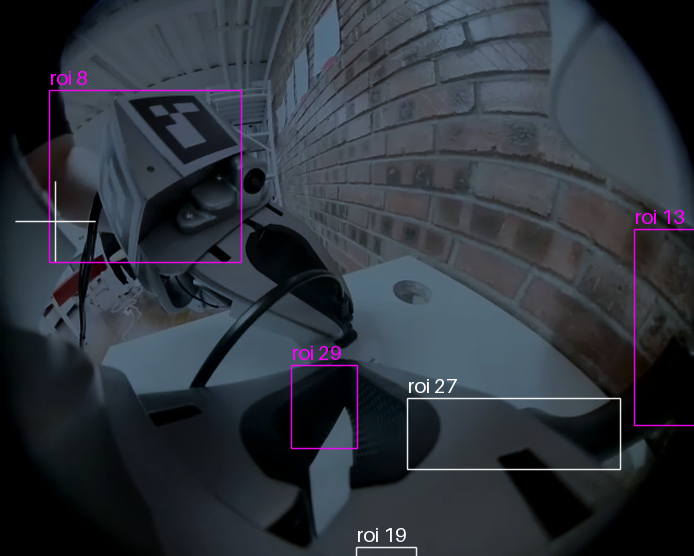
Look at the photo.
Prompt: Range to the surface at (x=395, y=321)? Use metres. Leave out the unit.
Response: 0.184

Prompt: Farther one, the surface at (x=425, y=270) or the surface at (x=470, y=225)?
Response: surface at (x=425, y=270)

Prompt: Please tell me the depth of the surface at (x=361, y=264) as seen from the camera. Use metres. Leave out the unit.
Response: 0.525

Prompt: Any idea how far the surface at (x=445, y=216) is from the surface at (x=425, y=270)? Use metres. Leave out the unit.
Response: 0.099

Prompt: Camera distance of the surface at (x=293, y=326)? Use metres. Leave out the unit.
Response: 0.107

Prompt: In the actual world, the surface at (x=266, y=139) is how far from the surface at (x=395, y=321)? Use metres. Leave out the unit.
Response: 1.952

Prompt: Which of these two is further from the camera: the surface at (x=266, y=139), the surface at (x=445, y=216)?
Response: surface at (x=266, y=139)

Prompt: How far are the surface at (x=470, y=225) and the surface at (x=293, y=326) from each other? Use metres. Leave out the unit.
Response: 0.265

